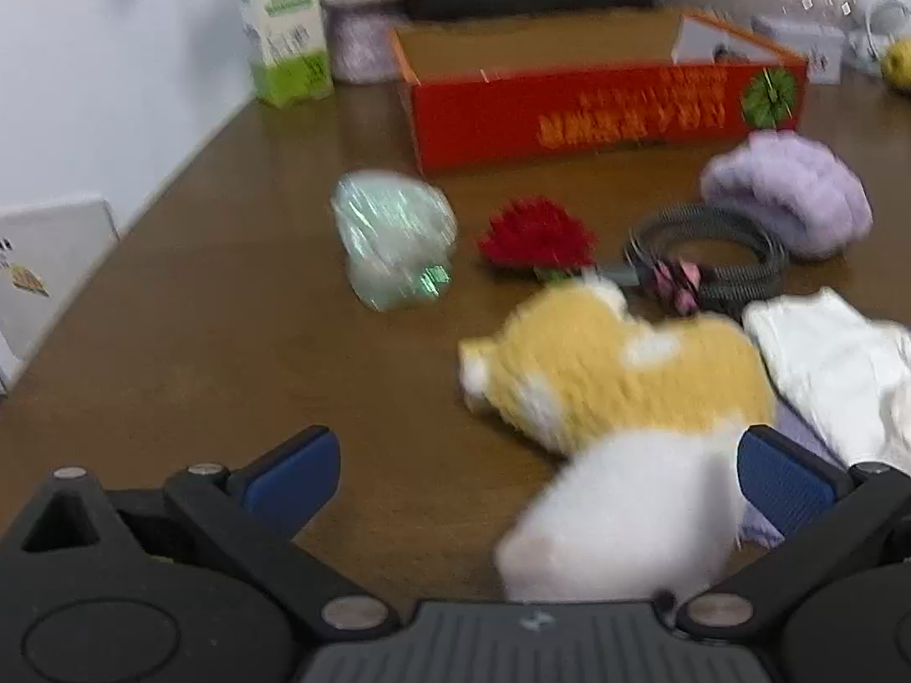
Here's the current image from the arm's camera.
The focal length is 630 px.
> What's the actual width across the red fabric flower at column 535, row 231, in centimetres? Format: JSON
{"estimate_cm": 5.3}
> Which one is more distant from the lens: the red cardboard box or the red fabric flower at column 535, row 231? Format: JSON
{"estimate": "red cardboard box"}
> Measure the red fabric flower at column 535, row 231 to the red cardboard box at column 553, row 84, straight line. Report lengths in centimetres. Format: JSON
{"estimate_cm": 15.6}
